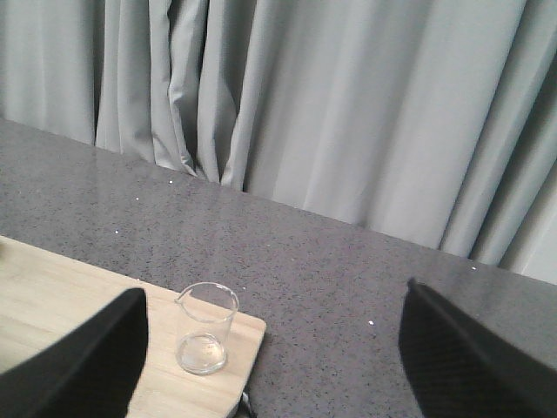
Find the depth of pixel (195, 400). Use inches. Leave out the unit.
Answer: 13.3
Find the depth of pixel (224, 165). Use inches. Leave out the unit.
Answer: 29.6
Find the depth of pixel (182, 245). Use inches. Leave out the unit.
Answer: 22.0
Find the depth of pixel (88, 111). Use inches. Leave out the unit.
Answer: 30.3
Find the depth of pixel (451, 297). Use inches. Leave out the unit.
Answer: 23.0
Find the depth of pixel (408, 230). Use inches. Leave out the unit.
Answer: 27.9
